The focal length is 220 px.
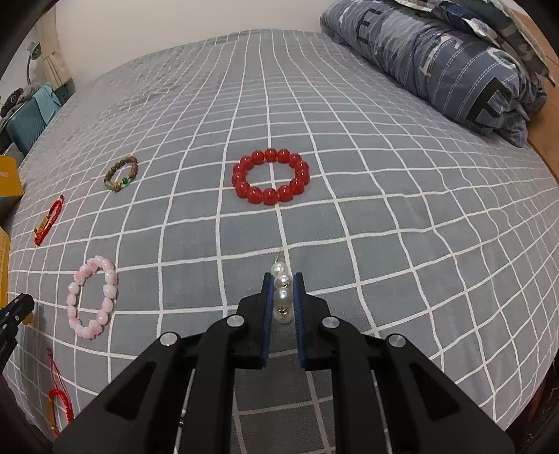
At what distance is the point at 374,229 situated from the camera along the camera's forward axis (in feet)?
0.544

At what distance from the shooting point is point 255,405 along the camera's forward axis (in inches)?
3.76

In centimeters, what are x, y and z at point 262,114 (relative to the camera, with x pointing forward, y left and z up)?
(28.1, 3.4, 16.5)

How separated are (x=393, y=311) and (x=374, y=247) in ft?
0.170

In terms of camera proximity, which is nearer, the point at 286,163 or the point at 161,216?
the point at 161,216

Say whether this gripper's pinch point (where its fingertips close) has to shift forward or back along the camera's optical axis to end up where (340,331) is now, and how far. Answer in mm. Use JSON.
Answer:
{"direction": "back", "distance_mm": 63}

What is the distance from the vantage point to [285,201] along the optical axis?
0.591ft

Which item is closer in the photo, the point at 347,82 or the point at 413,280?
the point at 413,280

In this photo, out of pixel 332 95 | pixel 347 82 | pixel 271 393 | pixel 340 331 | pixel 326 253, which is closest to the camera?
pixel 340 331

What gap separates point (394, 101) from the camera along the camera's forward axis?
1.159 feet

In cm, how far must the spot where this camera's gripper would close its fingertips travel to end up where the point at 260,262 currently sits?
3.1

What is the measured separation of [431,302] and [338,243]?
0.090 m

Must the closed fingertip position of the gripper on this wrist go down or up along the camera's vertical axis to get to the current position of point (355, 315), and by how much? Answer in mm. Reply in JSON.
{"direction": "down", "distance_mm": 21}

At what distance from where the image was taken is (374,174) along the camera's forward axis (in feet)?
0.660

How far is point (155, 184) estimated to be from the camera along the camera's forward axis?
194 mm

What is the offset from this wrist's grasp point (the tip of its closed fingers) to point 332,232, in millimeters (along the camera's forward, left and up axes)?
(35, -35, 33)

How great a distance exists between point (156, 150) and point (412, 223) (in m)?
0.307

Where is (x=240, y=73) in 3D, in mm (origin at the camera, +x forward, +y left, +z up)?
(447, 117, 401)

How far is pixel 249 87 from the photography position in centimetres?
37.8

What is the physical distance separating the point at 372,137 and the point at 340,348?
0.258m

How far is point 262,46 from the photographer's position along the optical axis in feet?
1.921

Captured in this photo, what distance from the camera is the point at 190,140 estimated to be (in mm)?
240

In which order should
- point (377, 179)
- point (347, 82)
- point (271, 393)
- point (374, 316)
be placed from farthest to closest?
point (347, 82), point (377, 179), point (374, 316), point (271, 393)

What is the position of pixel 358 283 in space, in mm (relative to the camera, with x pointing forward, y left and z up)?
(142, -51, -39)

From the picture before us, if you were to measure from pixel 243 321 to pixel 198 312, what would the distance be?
0.076 metres

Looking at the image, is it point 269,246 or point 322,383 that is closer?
point 322,383

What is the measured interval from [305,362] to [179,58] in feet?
3.232
